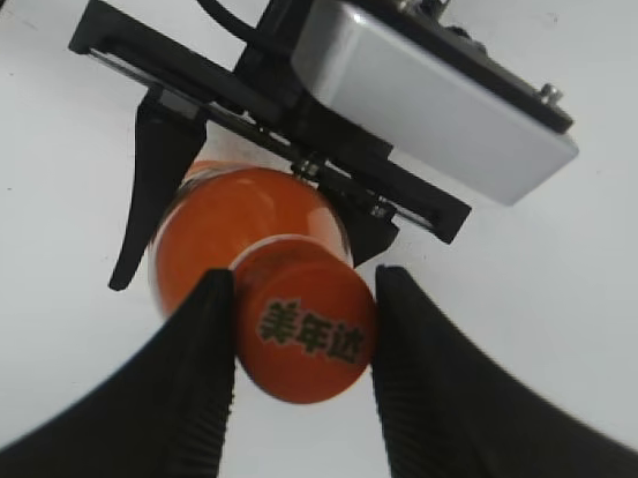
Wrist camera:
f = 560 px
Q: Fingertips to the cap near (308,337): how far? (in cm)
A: Close to 1.2 centimetres.
